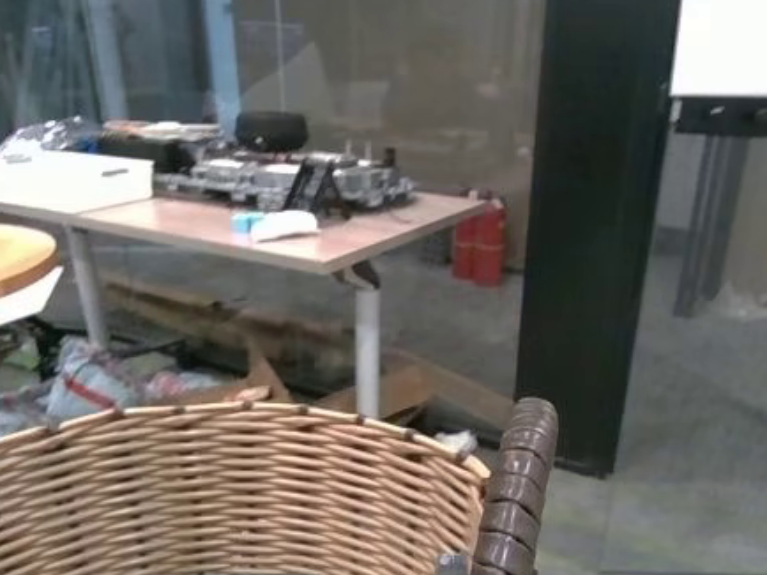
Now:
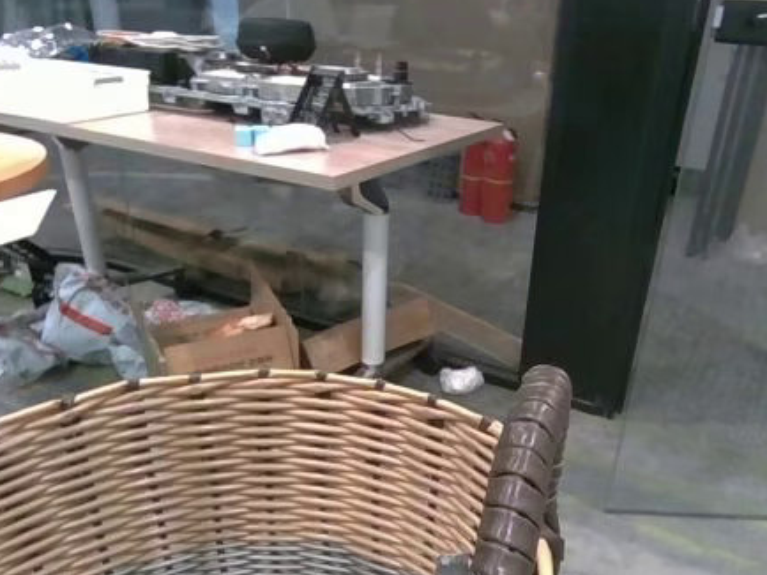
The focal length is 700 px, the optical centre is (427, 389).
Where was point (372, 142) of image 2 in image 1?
[361, 225]
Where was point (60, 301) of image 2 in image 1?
[66, 376]
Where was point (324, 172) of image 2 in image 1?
[315, 257]
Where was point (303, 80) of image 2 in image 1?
[296, 169]
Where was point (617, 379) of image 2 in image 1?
[607, 439]
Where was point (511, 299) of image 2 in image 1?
[504, 361]
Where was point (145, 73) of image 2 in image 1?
[149, 163]
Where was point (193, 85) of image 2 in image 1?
[194, 174]
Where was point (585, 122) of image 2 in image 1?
[565, 199]
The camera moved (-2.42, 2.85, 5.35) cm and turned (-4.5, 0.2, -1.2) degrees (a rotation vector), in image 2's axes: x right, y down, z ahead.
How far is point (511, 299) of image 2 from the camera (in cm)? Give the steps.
Match in image 1: (504, 361)
Lens distortion: small
With the camera's turn undone = (504, 361) rotated by (4.5, -0.2, 1.2) degrees = (503, 307)
Shift in x = 503 - 511 = -8 px, too small to triangulate
Estimated depth ~ 205.9 cm
